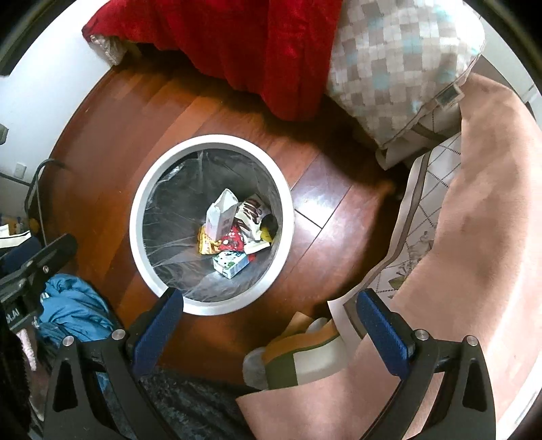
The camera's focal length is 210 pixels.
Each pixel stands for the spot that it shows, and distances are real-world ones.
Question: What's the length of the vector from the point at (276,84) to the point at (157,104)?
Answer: 570 mm

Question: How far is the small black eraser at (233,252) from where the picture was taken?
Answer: not found

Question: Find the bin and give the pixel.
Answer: (210,139)

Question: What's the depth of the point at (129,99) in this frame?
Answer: 681 mm

